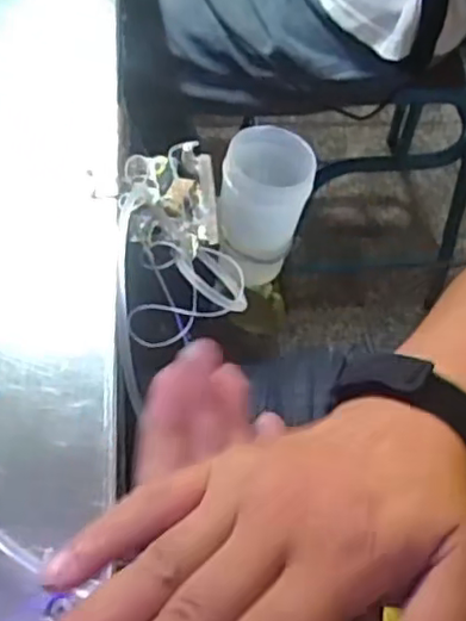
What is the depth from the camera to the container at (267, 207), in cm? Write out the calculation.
Opposite edges: (296, 133), (246, 286)
Actual size across the line of sight ≈ 13.8 cm
Size in pixels = √((296 − 246)² + (286 − 133)²) = 161 px
Focal length ≈ 730 px
Depth = focal length × actual size ÷ size in pixels = 730 × 13.8 ÷ 161 = 62.6 cm
